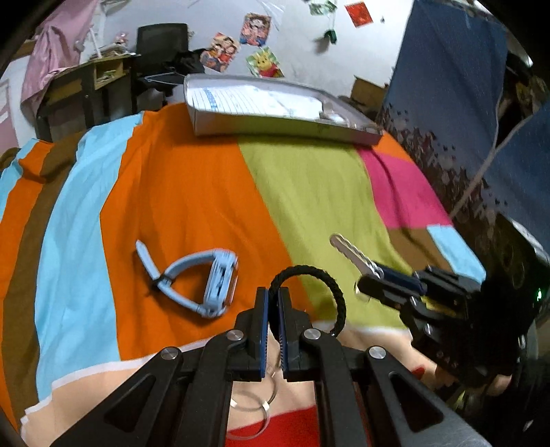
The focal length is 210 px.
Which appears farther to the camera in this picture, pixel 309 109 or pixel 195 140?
pixel 309 109

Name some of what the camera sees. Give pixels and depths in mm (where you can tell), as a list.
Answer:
- blue watch [206,281]
- black braided bracelet [335,292]
- striped blanket [309,192]: 263 mm

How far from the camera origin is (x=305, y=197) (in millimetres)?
255

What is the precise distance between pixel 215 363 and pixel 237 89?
17.92 inches

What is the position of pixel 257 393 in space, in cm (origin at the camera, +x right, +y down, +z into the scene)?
(-1.1, 12.6, 13.9)

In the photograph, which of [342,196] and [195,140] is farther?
[342,196]

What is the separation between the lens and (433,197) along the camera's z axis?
43.4 centimetres

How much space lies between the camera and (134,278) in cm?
17.9

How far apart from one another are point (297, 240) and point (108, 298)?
216mm

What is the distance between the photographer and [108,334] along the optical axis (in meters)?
0.144

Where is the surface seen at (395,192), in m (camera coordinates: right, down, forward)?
(0.236, -0.091, 0.346)

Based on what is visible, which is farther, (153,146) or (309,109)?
(309,109)

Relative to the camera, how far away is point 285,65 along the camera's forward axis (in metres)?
1.606

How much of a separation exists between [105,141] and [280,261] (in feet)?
1.471

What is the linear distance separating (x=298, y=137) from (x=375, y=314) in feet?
0.883

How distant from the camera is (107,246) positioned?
0.608 feet

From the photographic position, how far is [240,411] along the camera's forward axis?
0.416 ft

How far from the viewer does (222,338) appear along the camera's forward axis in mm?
76
